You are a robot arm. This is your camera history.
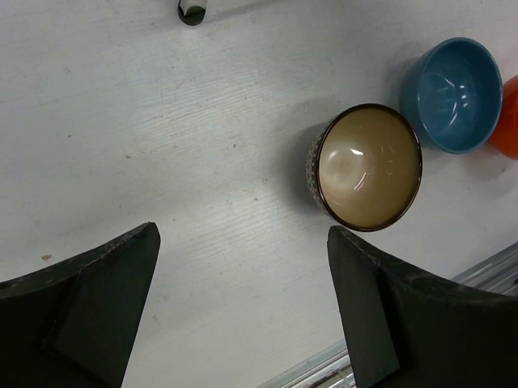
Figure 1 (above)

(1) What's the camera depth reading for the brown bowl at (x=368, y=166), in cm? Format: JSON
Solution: {"answer_cm": 32.6}
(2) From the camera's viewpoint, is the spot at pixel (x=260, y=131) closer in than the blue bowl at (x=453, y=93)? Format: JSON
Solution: {"answer": true}
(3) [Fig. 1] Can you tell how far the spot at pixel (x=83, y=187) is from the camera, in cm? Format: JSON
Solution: {"answer_cm": 26.3}
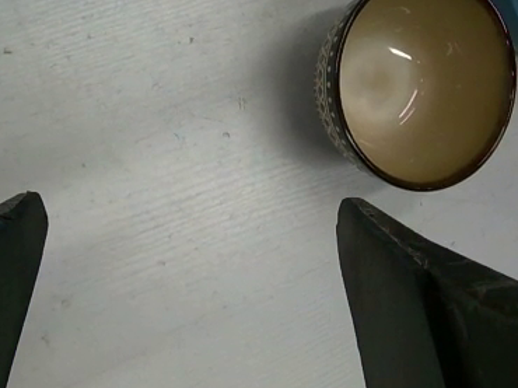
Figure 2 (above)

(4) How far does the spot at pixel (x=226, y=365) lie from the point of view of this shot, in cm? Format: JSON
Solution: {"answer_cm": 32.7}
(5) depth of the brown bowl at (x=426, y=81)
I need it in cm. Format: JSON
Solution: {"answer_cm": 33.1}
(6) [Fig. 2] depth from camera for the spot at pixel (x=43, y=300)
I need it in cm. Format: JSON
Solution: {"answer_cm": 28.0}
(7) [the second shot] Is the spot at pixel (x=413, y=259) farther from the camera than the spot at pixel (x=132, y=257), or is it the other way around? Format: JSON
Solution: {"answer": "spot at pixel (x=132, y=257)"}
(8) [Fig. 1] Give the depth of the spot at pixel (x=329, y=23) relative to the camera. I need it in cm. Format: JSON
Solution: {"answer_cm": 31.7}
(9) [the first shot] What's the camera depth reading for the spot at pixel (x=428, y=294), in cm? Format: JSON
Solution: {"answer_cm": 6.9}
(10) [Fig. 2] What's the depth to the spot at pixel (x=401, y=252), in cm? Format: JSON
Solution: {"answer_cm": 10.5}
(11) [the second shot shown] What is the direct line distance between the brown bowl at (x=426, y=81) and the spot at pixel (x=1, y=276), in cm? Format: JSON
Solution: {"answer_cm": 27.6}
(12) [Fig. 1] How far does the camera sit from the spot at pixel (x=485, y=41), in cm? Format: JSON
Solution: {"answer_cm": 38.2}
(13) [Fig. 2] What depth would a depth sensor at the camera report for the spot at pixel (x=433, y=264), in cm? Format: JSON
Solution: {"answer_cm": 9.9}
